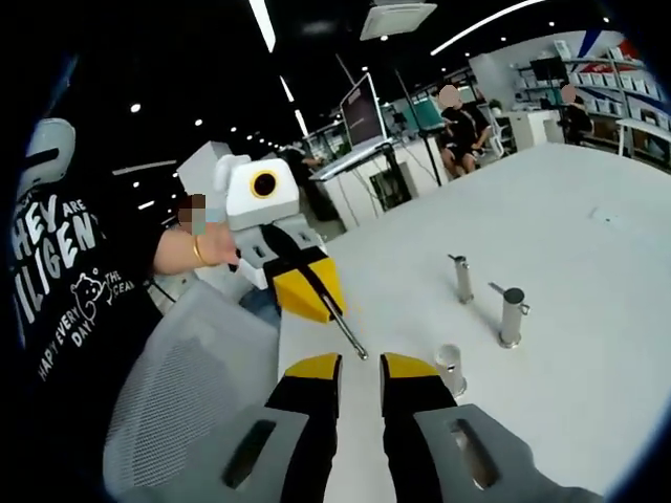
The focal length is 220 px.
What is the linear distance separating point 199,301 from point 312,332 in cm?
18.3

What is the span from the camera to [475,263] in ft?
0.931

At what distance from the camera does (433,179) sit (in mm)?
2016

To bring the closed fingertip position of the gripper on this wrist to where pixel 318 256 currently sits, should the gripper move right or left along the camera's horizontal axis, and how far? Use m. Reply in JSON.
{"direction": "left", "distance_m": 0.030}

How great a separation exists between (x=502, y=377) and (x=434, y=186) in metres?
2.193

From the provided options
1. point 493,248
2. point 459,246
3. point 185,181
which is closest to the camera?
point 493,248

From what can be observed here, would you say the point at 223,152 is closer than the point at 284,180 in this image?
No

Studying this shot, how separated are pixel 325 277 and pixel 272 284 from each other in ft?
0.133

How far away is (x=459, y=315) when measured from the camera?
0.747 ft

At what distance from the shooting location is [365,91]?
58.7 centimetres

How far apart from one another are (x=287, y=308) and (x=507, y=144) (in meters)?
3.855

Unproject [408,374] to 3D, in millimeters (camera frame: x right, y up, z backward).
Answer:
(25, -51, -82)

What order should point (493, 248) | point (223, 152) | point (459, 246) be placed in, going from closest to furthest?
1. point (493, 248)
2. point (459, 246)
3. point (223, 152)

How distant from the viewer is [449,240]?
1.188ft

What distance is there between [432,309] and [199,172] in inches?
190.76

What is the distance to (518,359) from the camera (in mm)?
145

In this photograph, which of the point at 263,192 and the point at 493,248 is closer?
the point at 263,192

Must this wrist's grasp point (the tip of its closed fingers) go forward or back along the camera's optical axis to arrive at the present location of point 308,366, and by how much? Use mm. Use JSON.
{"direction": "back", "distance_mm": 33}

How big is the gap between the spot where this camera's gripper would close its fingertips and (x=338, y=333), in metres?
0.174

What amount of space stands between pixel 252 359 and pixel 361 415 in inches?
7.58

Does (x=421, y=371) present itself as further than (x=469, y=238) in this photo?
No

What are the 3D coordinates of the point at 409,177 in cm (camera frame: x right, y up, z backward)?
(59.6, 77.2, -206.3)

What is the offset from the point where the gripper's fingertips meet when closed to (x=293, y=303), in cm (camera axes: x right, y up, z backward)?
(-4.3, 2.9, -2.0)

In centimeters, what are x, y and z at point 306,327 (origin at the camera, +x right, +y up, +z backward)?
(-6.7, -11.4, -33.2)

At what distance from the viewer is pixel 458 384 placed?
0.146 metres

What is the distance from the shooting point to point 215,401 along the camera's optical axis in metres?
0.195

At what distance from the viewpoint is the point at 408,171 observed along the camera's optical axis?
2.019 metres
